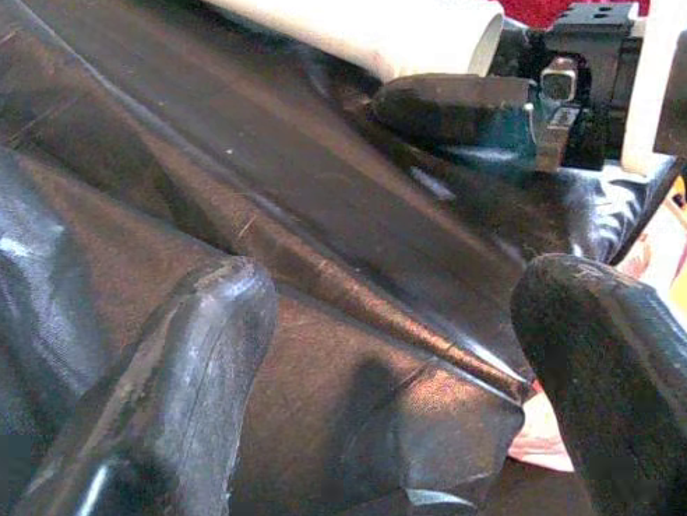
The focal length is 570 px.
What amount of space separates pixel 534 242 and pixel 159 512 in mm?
156

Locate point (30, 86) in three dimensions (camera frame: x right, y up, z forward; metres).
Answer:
(-0.097, 0.053, 0.175)

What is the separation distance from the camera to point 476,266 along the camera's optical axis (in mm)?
177

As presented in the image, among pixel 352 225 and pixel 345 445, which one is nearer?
pixel 345 445

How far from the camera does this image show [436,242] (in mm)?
180

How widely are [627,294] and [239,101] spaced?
0.578 feet

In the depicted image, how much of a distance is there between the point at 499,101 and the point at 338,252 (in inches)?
3.14

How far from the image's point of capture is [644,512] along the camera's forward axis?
0.211ft

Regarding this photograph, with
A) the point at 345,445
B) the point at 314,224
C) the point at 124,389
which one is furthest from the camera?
the point at 314,224

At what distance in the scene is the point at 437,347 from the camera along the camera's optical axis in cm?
14.6

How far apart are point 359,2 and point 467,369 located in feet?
0.548

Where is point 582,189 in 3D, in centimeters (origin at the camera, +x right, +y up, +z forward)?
(9.0, 2.6, 21.2)

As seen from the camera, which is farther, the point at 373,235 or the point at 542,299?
the point at 373,235

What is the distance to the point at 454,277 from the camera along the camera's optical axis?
0.562 ft

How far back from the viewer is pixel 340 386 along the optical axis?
133 mm

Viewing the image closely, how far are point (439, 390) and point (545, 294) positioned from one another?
5.4 centimetres

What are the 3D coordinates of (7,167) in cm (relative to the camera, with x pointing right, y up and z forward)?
(-8.3, 2.2, 14.0)

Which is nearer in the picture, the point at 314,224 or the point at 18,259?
the point at 18,259

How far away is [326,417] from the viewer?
0.422 feet

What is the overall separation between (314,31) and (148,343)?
20.9 centimetres

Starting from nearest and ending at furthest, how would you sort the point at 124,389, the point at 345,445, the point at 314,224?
1. the point at 124,389
2. the point at 345,445
3. the point at 314,224

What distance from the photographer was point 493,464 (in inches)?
5.32

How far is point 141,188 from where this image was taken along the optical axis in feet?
0.537
